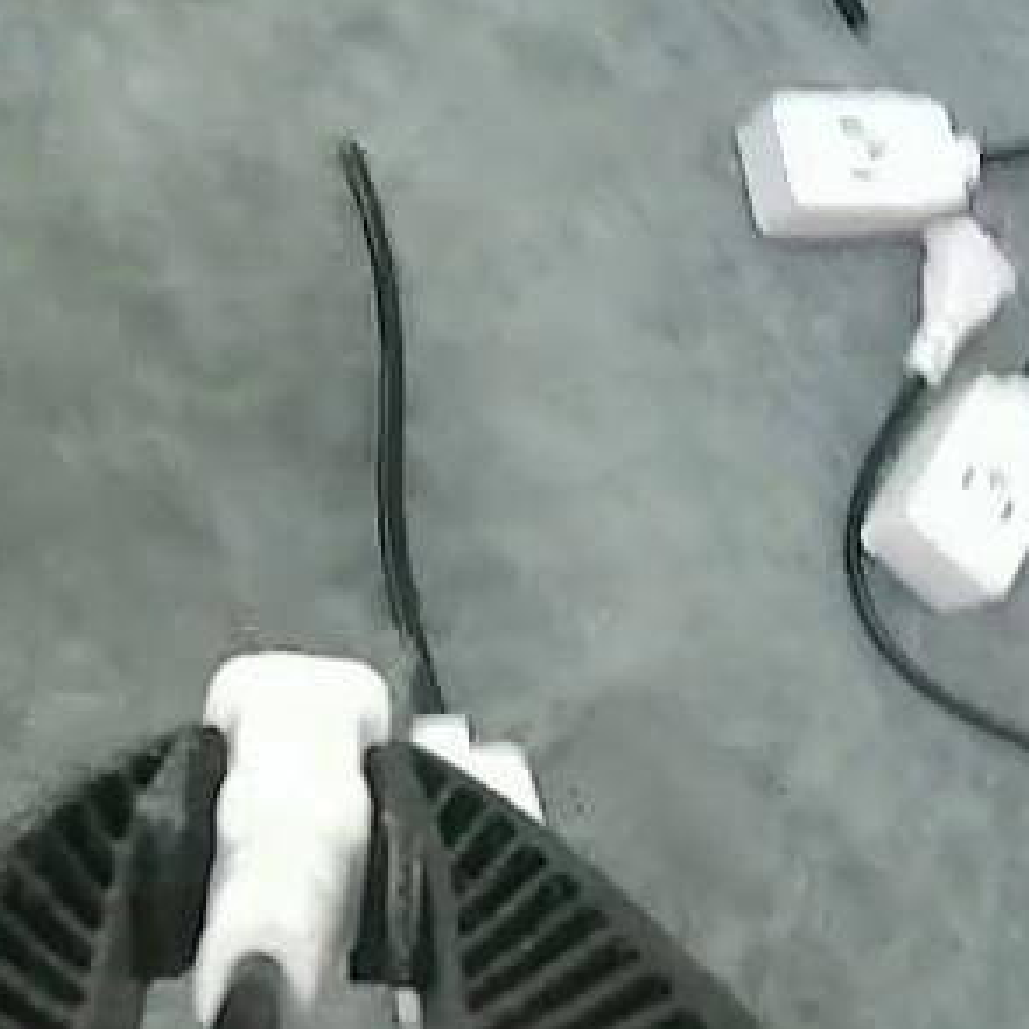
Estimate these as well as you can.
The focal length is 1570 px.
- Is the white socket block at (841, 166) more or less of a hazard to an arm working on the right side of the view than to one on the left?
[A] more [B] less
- A
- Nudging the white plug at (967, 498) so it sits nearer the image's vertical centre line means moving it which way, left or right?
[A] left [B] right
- A
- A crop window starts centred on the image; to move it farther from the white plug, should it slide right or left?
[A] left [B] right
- A
